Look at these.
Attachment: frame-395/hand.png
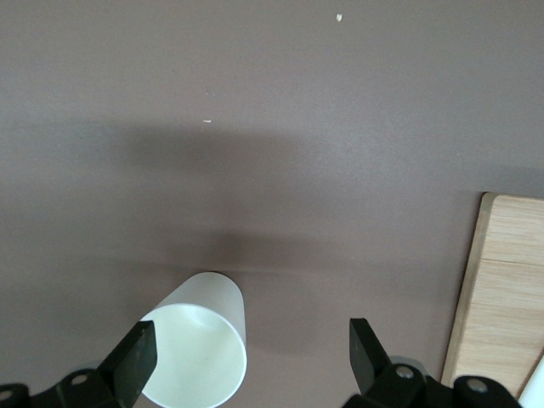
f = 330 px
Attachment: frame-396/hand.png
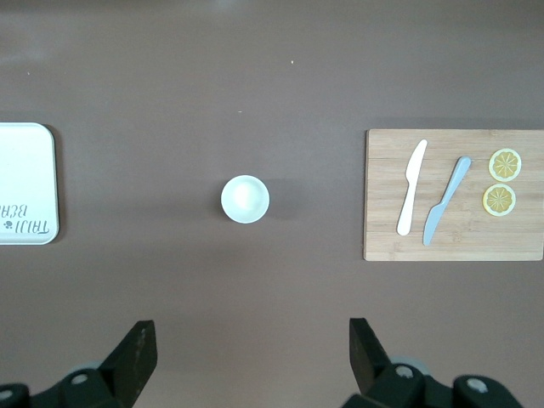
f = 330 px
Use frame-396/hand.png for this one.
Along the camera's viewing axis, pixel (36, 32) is 0.578 m out.
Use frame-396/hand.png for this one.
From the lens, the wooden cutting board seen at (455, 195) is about 0.589 m away.
